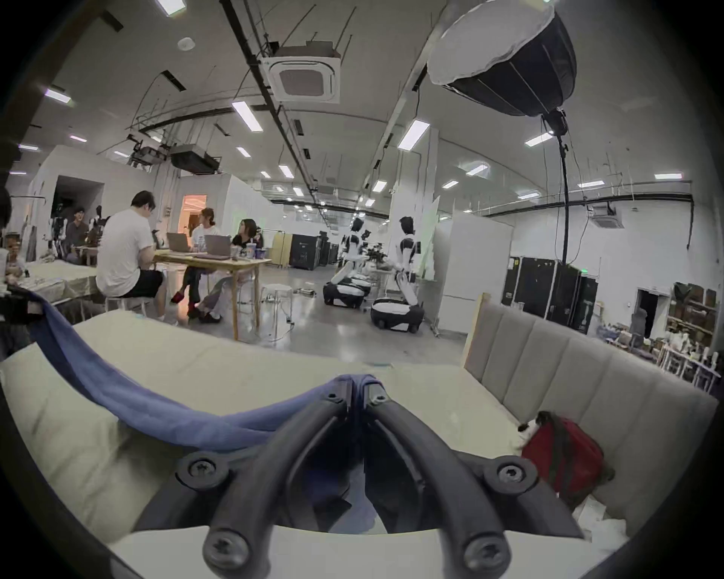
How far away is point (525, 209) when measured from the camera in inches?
220.33

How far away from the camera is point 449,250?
2.787 m

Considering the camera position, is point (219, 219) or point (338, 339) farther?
point (219, 219)

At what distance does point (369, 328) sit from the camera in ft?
9.044

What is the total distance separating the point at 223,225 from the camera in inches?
217.97

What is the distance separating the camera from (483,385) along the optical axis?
29.65 inches

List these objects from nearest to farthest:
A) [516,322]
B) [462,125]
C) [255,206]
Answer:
1. [516,322]
2. [462,125]
3. [255,206]

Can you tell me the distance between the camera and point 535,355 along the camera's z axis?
1.723 ft

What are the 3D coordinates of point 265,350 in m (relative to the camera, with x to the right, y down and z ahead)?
(-0.409, 0.258, 0.826)

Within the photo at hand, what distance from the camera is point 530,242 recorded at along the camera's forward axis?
547.5cm

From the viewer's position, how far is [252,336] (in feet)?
6.315

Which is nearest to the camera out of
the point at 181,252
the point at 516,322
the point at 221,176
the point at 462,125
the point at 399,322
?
the point at 516,322

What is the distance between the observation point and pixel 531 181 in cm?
564.2

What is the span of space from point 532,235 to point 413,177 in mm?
4302

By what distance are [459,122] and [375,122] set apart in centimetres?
233.2

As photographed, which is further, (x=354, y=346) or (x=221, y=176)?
(x=221, y=176)

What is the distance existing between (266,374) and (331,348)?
1.408 meters

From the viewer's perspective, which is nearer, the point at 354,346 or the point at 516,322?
the point at 516,322

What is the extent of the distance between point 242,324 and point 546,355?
253.8 centimetres

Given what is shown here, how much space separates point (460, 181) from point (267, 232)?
7.794m

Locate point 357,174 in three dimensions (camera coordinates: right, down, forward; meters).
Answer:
(-0.191, -4.710, 7.962)

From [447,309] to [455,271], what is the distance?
1.789ft

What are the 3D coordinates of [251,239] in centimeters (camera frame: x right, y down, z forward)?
(-132.5, -59.7, 231.2)
